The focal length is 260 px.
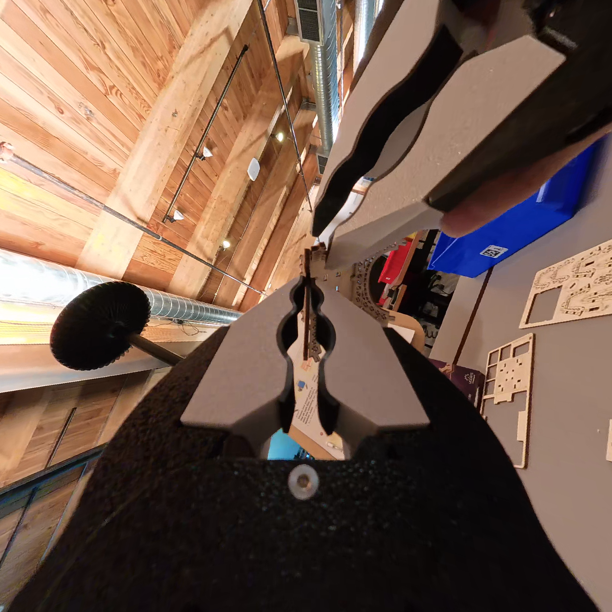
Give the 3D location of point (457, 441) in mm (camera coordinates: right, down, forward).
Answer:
(36, 32, 61)

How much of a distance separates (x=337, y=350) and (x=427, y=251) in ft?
6.486

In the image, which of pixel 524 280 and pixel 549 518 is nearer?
pixel 549 518

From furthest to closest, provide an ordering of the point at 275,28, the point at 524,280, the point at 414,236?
the point at 275,28
the point at 414,236
the point at 524,280

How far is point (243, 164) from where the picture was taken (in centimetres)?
364.6

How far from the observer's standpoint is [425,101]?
10.1 cm

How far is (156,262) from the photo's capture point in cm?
322.7

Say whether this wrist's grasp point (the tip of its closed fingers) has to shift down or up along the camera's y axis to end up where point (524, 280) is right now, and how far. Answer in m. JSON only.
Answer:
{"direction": "up", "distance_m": 0.025}

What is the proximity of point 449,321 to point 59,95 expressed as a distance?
9.409 feet

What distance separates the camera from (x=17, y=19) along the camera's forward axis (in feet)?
5.018

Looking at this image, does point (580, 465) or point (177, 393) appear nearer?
point (177, 393)

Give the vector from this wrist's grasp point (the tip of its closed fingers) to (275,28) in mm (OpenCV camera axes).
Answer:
(-420, -3847, 3424)

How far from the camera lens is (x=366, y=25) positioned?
485.2cm

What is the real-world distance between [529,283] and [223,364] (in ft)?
1.558

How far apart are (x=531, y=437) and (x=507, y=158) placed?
0.330 m

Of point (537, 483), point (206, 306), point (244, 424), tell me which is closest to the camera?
point (244, 424)

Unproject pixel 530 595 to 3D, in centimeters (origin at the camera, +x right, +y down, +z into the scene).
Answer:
(3.3, 4.3, 3.8)

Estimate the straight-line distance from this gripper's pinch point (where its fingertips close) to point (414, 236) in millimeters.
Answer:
1921

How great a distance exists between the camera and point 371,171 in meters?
0.131

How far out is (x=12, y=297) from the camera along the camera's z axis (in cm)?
140.6

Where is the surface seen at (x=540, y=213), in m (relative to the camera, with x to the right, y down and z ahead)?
(0.328, -0.129, 0.360)

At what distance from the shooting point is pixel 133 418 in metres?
0.065

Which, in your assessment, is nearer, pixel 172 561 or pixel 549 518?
pixel 172 561

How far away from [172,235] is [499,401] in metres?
3.709

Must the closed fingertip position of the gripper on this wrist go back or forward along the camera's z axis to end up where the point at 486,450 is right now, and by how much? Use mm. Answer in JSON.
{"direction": "back", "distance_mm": 93}

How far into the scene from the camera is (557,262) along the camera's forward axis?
0.343m
